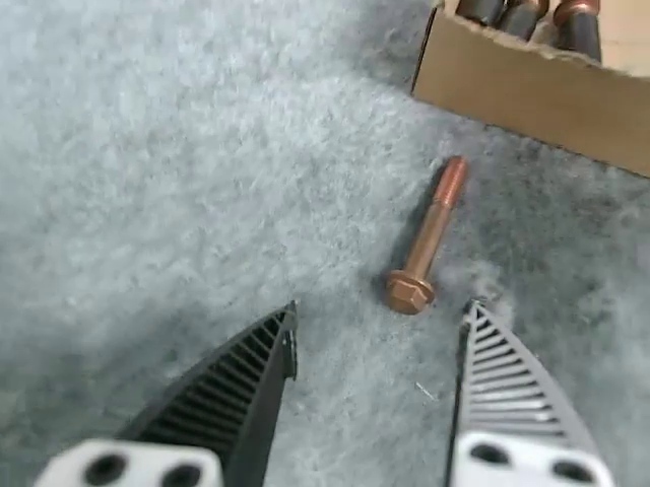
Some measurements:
Question: Quick sanity check: point column 514, row 262 more than 0.074 metres out from the camera? Answer yes or no.
Answer: Yes.

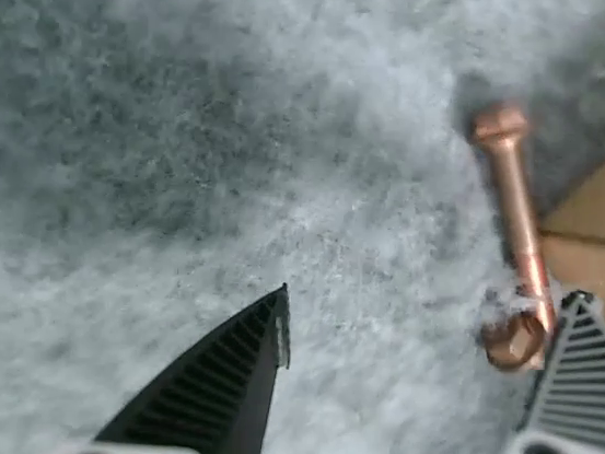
Question: Quick sanity check: point column 352, row 303 more than 0.096 metres out from the camera? Answer yes or no.
Answer: Yes.

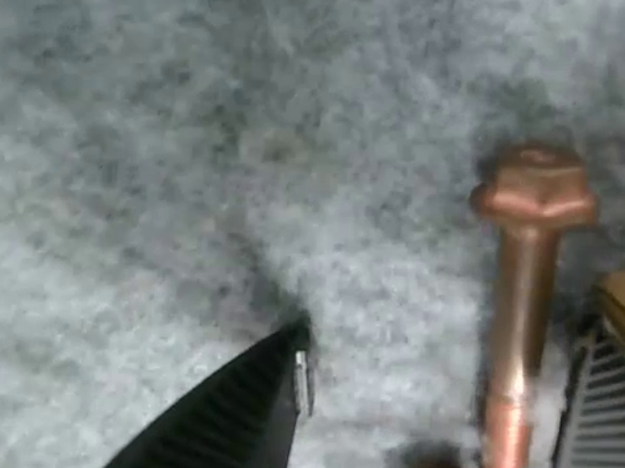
Question: Quick sanity check: point column 96, row 422 more than 0.24 metres out from the camera? Answer yes or no.
Answer: No.

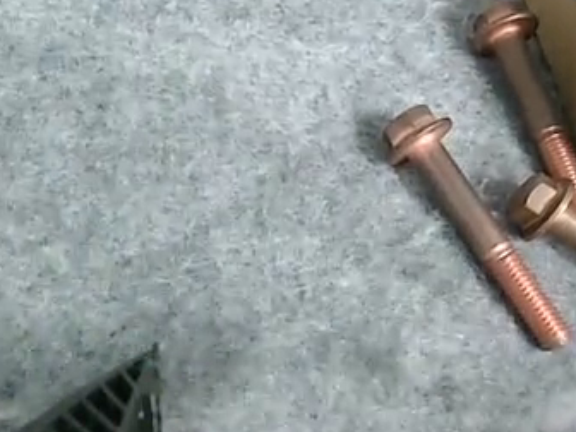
Question: Quick sanity check: point column 84, row 299 more than 0.4 metres out from the camera? Answer yes or no.
Answer: No.

